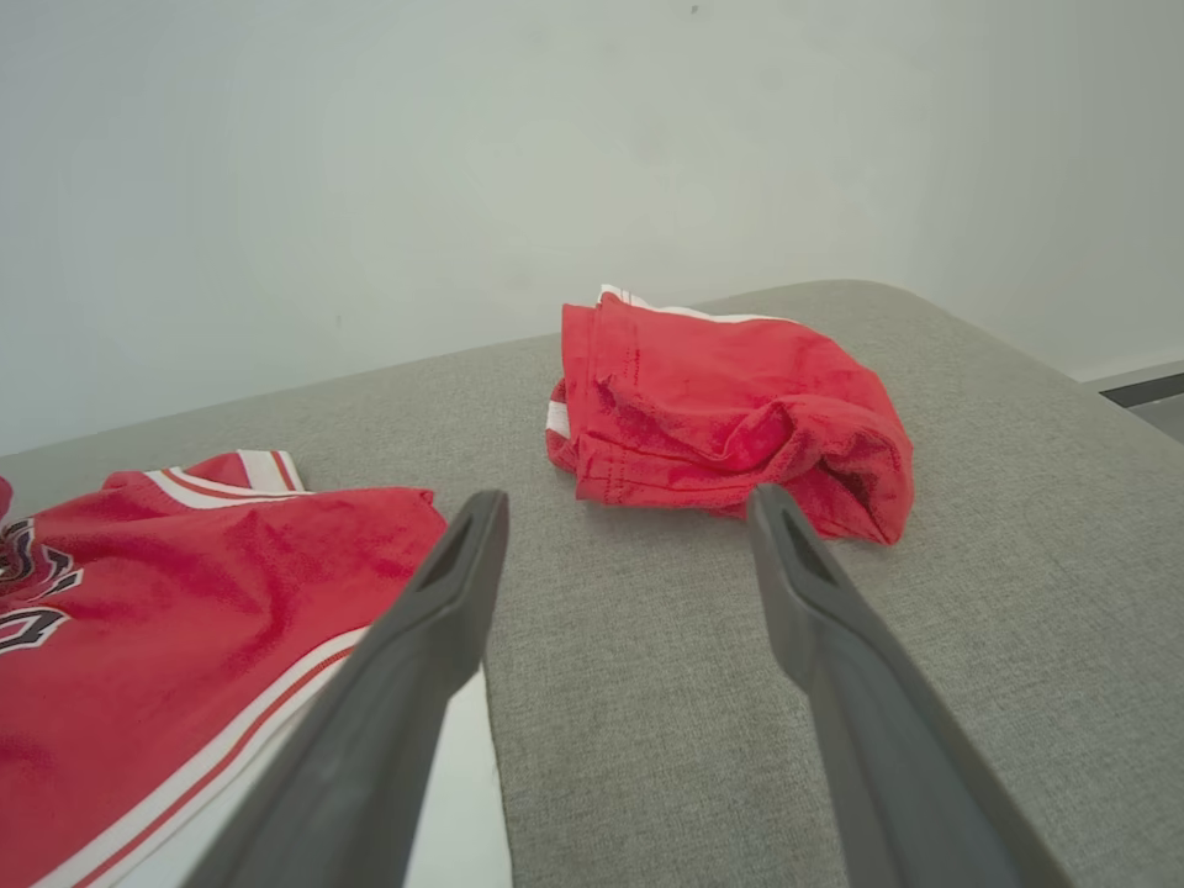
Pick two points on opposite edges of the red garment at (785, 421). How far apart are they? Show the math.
Physical size: about 14.7 cm
Endpoints: (557, 388), (908, 439)
Size in the image = sqrt((908 - 557)^2 + (439 - 388)^2) = 355 px
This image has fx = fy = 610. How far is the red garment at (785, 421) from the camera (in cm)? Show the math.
Depth = focal length * physical size / size in the image = 610 * 14.7 / 355 = 25.3 cm
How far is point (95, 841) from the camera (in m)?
0.173
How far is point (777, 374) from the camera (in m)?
0.306
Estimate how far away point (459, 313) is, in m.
0.622
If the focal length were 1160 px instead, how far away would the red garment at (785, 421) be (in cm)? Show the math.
Depth = focal length * physical size / size in the image = 1160 * 14.7 / 355 = 48.0 cm
